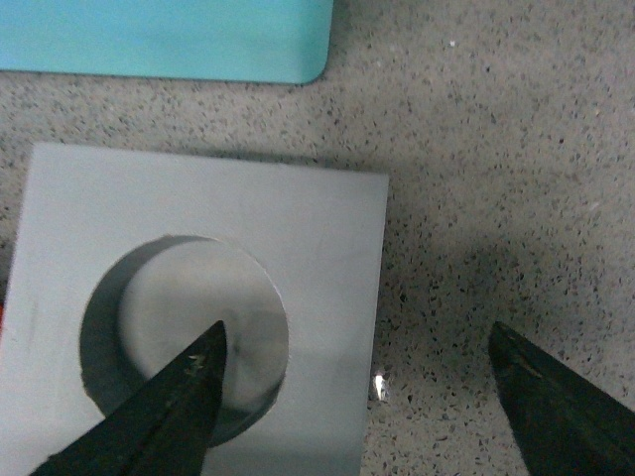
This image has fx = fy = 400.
Prompt: Depth comparison between the surface at (x=251, y=280) and the surface at (x=458, y=246): which is farther?
Response: That would be the surface at (x=458, y=246).

Prompt: Tell me the distance from the viewpoint to the surface at (x=199, y=414). Roughly is fine.
Response: The surface at (x=199, y=414) sits about 82mm away.

Prompt: What is the distance between the camera and the surface at (x=599, y=425)? Roughly is fine.
Response: The surface at (x=599, y=425) sits about 66mm away.

Prompt: From the camera, how far is the surface at (x=336, y=411)? Roughly is fine.
Response: Its depth is about 90mm.

Prompt: Which is farther from the spot the photo was taken from, the surface at (x=526, y=161) or the surface at (x=323, y=261)?
Response: The surface at (x=526, y=161), by depth.

